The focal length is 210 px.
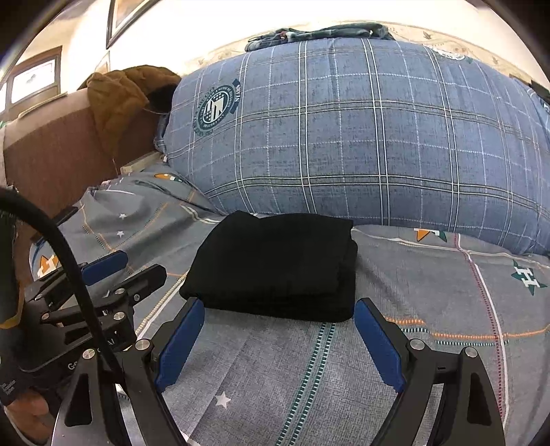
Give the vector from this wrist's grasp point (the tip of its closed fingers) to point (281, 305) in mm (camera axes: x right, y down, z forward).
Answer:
(5, 28, 80)

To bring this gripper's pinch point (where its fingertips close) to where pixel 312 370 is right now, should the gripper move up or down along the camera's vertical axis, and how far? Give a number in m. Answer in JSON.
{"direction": "down", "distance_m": 0.082}

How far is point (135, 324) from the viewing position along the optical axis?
0.24 metres

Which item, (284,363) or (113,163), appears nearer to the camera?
(284,363)

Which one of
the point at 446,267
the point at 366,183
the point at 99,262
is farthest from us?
the point at 366,183

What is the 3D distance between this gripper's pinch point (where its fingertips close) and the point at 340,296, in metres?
0.10

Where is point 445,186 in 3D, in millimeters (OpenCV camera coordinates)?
(326, -108, 299)

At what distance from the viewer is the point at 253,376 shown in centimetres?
17.2

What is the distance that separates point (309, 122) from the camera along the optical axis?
0.38 metres

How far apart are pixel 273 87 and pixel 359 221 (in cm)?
35.3

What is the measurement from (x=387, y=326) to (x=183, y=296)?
0.23m

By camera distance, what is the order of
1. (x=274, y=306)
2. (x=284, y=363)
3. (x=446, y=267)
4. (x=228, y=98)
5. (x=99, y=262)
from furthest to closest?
1. (x=228, y=98)
2. (x=446, y=267)
3. (x=274, y=306)
4. (x=284, y=363)
5. (x=99, y=262)

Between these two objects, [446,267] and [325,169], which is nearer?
[446,267]

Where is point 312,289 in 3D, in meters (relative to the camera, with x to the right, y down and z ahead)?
(0.035, 0.043, 0.194)

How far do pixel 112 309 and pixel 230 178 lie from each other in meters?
0.43

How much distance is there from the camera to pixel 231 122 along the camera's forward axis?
0.44m

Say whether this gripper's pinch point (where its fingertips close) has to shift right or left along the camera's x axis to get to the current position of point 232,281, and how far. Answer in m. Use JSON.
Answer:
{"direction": "left", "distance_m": 0.048}

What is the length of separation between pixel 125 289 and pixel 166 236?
0.34 metres

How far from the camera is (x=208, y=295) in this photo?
0.738ft

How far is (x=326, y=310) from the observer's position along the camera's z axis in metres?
0.20

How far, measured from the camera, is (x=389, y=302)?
21.4cm

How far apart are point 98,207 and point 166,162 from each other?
11.37 inches

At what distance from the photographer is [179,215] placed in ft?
1.47

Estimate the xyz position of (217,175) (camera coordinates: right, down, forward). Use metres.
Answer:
(-0.144, -0.165, 0.490)

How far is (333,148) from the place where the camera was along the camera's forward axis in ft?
1.23

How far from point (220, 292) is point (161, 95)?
705mm

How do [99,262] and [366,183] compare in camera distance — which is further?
[366,183]
